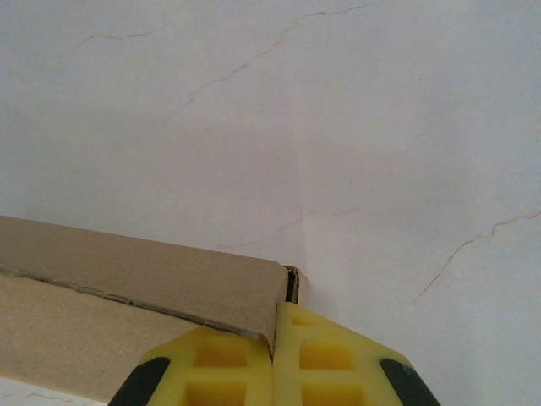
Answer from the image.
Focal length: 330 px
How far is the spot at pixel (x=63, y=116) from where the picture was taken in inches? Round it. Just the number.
14
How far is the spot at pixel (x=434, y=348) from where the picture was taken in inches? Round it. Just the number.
9
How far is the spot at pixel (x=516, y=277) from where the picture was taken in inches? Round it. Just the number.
9
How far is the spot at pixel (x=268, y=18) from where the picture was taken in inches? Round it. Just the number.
14
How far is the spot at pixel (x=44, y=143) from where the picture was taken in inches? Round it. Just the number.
13
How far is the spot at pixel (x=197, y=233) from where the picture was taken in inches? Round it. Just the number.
11
